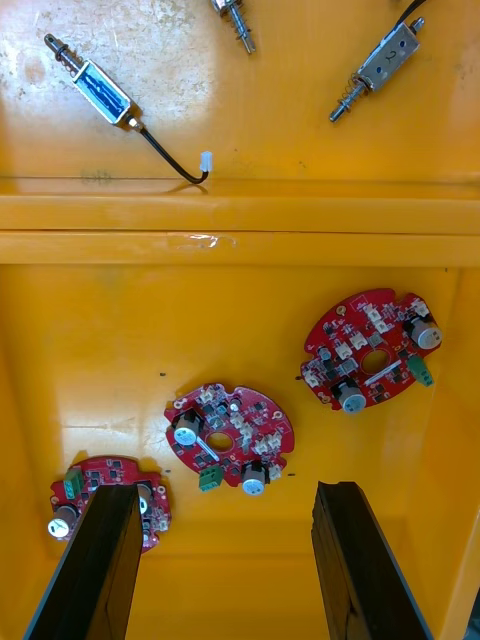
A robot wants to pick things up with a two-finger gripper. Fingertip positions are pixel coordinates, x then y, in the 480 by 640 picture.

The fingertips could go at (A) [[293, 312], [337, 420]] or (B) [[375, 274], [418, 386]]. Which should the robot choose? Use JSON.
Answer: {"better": "B", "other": "slips"}

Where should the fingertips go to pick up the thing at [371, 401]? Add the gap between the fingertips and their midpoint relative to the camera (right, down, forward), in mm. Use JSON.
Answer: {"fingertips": [[373, 275], [411, 389]], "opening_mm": 90, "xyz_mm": [107, 17, 258]}

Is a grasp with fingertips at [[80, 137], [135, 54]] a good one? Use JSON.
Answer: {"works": true}

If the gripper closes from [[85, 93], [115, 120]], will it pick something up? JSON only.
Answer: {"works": false, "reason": "too_narrow"}

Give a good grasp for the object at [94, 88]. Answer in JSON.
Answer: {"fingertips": [[85, 122], [132, 68]]}

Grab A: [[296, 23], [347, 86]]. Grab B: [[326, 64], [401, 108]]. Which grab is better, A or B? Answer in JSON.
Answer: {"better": "B", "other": "finger_hits_object"}

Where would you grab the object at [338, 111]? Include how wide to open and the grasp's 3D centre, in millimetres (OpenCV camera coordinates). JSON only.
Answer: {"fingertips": [[340, 53], [386, 107]], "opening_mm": 38, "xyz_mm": [72, -123, 208]}

